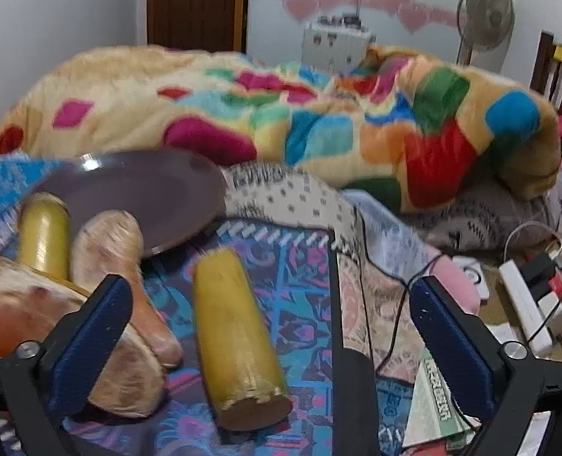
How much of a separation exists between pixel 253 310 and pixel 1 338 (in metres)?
0.13

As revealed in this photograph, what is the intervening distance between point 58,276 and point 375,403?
0.20 metres

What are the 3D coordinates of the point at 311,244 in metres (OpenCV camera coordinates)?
(0.024, 0.013, 0.262)

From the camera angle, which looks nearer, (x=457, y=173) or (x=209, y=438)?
(x=209, y=438)

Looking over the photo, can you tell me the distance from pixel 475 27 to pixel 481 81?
1.18 meters

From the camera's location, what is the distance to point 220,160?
1.625ft

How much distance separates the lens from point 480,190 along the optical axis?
1.766ft

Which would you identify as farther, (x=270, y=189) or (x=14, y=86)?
(x=14, y=86)

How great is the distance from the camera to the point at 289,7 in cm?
170.9

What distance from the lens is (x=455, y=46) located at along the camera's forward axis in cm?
170.7

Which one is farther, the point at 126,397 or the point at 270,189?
the point at 270,189

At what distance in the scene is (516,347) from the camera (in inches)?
2.63

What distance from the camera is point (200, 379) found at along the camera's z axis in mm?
165

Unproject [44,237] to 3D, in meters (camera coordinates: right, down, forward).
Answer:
(-0.142, 0.010, 0.166)

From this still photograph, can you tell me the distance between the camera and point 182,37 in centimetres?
234.8

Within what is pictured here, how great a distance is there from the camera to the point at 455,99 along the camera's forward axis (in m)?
0.52

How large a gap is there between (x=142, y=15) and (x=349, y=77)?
2.24 metres
